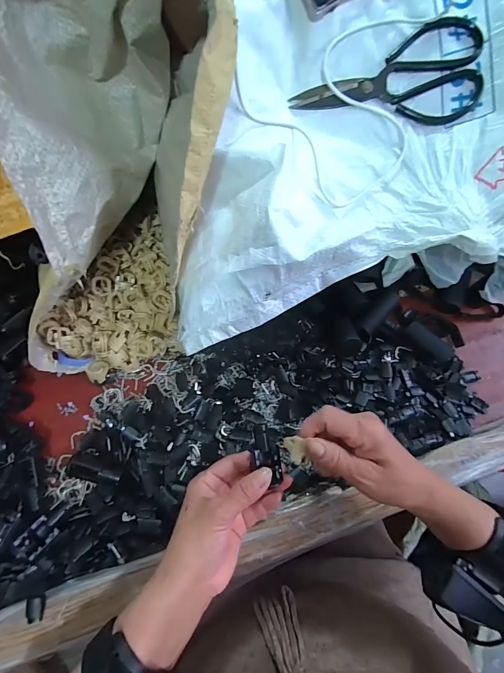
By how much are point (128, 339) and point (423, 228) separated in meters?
0.344

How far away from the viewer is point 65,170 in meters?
0.280

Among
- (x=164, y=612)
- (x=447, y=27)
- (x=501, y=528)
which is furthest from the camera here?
(x=447, y=27)

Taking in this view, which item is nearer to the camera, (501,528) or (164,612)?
(164,612)

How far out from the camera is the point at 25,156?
25.2 cm

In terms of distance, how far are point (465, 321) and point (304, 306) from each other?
0.237 metres

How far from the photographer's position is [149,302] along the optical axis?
15.41 inches

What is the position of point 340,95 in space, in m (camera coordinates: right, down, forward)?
(0.099, -0.269, 0.366)

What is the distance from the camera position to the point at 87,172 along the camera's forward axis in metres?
0.296

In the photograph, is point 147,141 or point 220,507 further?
point 147,141

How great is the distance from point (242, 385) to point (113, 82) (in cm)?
34.2

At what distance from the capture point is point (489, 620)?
254 mm

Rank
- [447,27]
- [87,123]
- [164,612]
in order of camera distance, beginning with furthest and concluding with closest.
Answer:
1. [447,27]
2. [87,123]
3. [164,612]

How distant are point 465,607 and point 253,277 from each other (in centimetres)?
32.0

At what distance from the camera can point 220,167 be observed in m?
0.351

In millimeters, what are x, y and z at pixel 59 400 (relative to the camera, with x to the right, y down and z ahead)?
(-226, 76, 385)

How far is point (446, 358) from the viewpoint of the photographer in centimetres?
41.6

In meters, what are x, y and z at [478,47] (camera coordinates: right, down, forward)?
(0.242, -0.308, 0.350)

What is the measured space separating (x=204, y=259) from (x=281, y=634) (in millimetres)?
373

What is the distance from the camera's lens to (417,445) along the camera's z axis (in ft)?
1.237

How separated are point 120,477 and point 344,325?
304mm

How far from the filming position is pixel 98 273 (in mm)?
400
